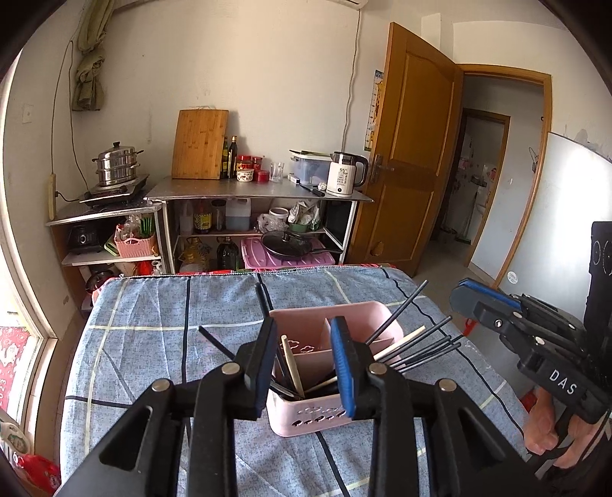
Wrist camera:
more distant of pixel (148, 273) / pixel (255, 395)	pixel (148, 273)
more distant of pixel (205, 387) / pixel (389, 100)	pixel (389, 100)
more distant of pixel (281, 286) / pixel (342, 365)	pixel (281, 286)
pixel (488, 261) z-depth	2.17 meters
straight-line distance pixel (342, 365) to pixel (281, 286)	0.41 meters
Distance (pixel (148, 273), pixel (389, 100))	1.78 meters
